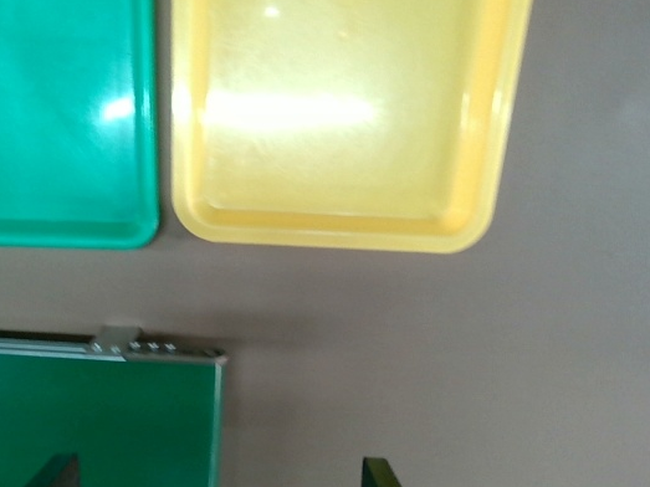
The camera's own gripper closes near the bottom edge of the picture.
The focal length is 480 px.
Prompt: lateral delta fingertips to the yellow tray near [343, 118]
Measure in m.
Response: 0.086 m to the right

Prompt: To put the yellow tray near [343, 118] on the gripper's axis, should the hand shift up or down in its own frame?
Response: up

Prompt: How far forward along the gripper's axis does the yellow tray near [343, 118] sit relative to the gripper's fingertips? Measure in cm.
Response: 26.1 cm

